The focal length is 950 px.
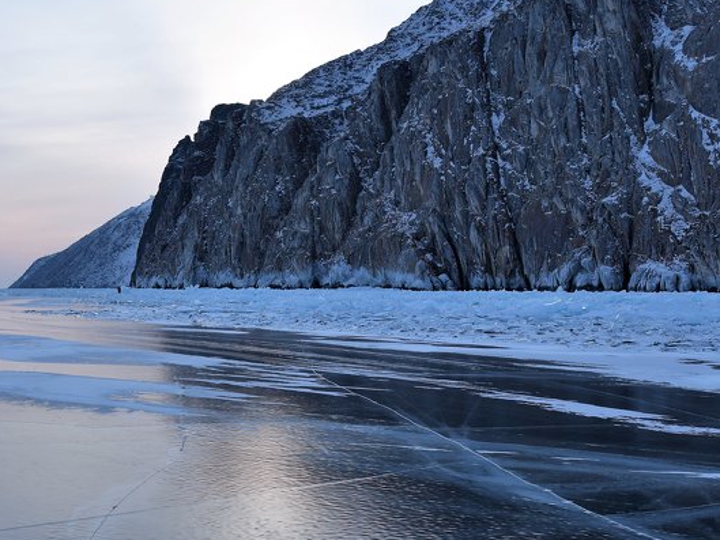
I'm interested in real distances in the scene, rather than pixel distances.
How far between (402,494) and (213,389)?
7404 mm

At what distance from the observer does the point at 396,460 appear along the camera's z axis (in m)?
8.77

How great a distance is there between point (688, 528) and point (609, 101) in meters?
70.0

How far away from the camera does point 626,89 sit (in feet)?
238

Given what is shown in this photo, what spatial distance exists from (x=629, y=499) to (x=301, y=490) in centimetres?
255

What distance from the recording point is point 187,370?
56.7ft

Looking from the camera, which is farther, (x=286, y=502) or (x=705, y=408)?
(x=705, y=408)

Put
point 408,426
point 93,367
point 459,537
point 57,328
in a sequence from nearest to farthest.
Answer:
point 459,537 < point 408,426 < point 93,367 < point 57,328

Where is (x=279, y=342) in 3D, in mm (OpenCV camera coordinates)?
(-2257, 2046, 26362)

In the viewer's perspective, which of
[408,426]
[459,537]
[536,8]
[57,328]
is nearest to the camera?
[459,537]

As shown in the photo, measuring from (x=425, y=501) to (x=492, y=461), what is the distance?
5.88ft

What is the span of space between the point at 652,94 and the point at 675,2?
698 centimetres

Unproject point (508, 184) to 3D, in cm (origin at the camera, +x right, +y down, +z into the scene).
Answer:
(1230, -694, 8087)

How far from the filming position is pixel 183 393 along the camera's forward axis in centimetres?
1365

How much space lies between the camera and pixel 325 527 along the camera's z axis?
6234 mm

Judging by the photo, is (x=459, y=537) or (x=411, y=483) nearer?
(x=459, y=537)

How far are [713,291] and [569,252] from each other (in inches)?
579

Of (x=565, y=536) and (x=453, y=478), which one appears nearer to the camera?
(x=565, y=536)

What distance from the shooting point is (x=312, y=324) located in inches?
1437

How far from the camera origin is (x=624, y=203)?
69.5m

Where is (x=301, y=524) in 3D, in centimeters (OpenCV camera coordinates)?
(-40, 173, 629)

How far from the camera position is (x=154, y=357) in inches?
792

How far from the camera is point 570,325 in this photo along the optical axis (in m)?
33.2
